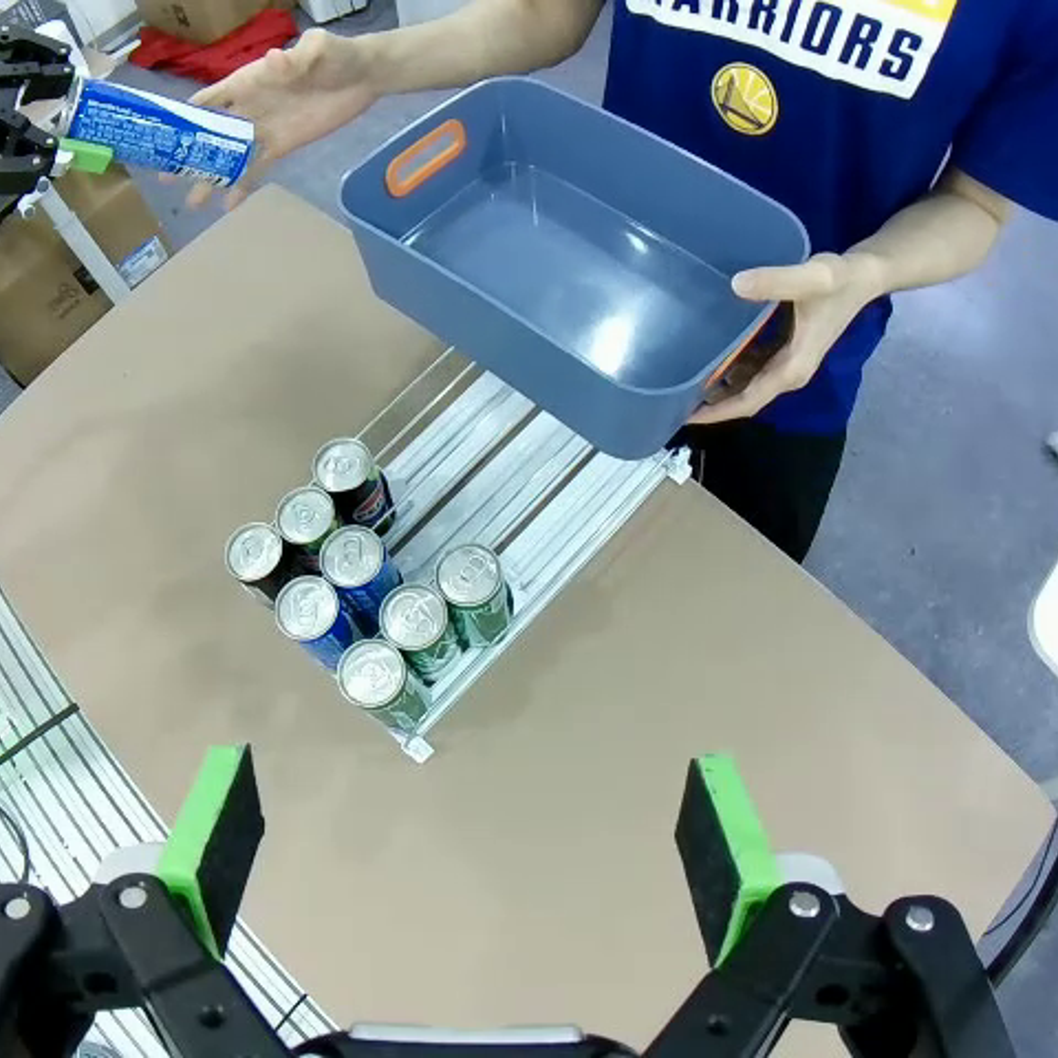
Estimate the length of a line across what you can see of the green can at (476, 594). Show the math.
Actual size ≈ 4.6 cm
Opposite edges: (447, 606), (505, 584)
Apparent size = √((505 − 447)² + (606 − 584)²) = 62 px
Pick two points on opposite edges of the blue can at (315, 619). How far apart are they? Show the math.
Actual size ≈ 4.7 cm
Opposite edges: (298, 642), (336, 593)
Apparent size = √((336 − 298)² + (642 − 593)²) = 62 px
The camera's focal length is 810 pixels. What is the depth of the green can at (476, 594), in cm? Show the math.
Distance from the camera = focal length × actual size / apparent size = 810 × 4.6 / 62 = 60.1 cm
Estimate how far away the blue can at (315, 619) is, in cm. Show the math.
Distance from the camera = focal length × actual size / apparent size = 810 × 4.7 / 62 = 61.4 cm
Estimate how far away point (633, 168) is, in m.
0.53
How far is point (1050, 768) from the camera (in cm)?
135.8
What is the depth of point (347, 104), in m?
0.57
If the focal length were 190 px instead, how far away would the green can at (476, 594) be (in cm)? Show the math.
Distance from the camera = focal length × actual size / apparent size = 190 × 4.6 / 62 = 14.1 cm
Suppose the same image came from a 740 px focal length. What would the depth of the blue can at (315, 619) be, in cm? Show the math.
Distance from the camera = focal length × actual size / apparent size = 740 × 4.7 / 62 = 56.1 cm
